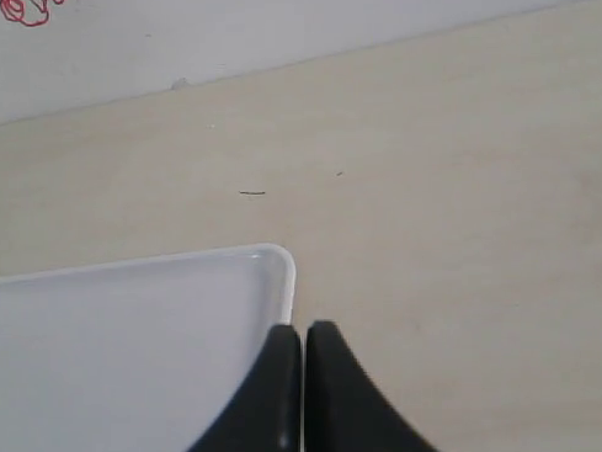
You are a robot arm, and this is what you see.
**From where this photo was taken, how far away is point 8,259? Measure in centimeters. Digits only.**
49.1

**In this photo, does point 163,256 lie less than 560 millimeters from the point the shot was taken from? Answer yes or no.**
yes

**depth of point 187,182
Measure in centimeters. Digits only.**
52.2

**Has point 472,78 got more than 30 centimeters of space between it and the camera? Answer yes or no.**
yes

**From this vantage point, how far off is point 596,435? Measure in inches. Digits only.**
10.7

